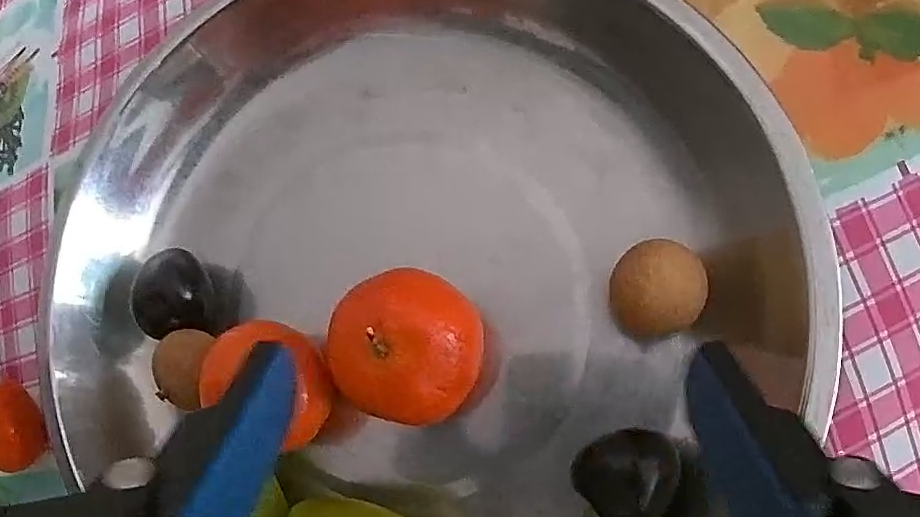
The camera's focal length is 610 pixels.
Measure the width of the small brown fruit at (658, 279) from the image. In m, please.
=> 0.026
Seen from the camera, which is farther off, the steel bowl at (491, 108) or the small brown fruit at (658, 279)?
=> steel bowl
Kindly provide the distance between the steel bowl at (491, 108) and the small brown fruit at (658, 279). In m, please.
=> 0.077
